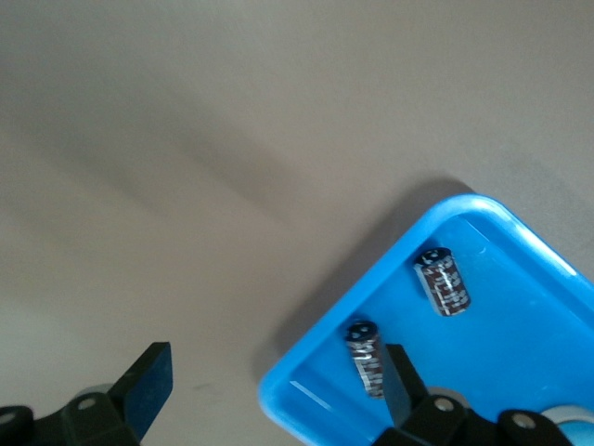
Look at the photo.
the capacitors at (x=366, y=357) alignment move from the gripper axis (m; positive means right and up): [0.065, -0.057]
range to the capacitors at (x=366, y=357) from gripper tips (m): 0.154
